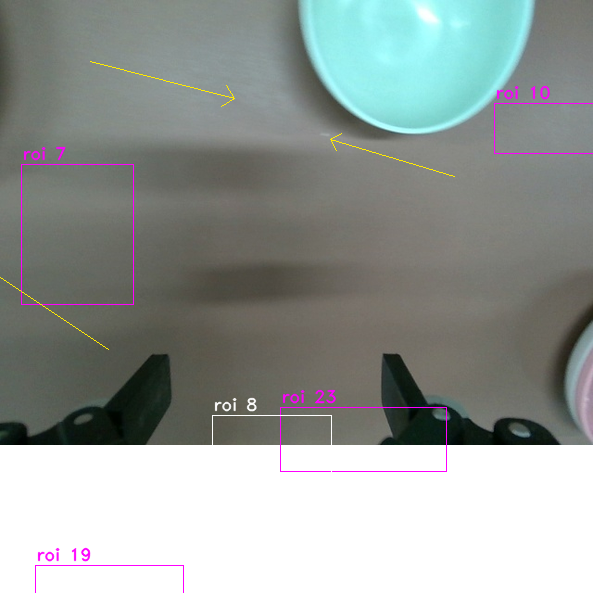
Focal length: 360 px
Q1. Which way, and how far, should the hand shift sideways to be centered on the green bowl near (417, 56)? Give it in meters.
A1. right 0.089

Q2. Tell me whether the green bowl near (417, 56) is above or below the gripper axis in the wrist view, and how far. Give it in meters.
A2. up 0.169

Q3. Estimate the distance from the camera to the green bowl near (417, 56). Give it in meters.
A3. 0.239

